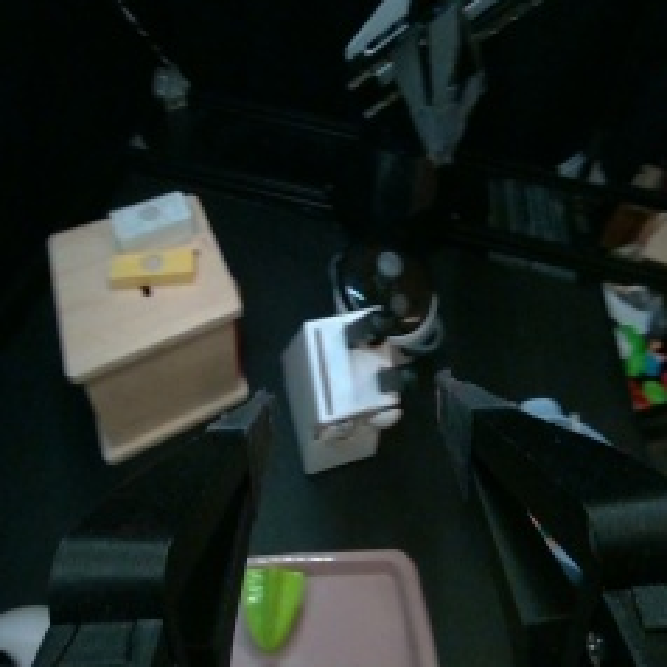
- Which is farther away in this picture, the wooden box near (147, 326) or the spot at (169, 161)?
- the spot at (169, 161)
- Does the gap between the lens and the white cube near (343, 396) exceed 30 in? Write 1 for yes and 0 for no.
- 0
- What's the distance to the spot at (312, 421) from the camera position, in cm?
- Around 38 cm.
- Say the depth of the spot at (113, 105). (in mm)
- Around 659 mm.
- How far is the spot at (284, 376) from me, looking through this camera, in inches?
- Roughly 19 in.
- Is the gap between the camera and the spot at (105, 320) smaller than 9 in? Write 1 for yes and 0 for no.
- 0
